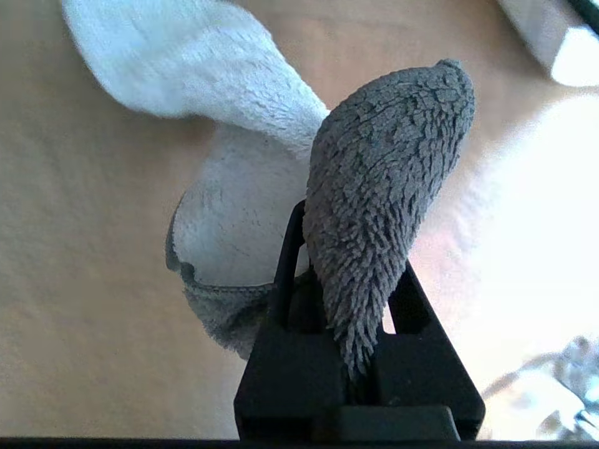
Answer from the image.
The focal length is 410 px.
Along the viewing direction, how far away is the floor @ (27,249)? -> The camera is 237 mm from the floor @ (27,249).
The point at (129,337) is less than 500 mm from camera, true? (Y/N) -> Y
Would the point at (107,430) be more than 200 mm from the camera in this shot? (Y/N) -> Y
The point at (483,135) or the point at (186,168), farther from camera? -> The point at (483,135) is further.
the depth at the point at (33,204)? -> Roughly 230 mm from the viewpoint.
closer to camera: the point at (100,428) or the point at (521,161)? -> The point at (100,428), I think.
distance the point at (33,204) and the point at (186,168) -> 91 mm or so.
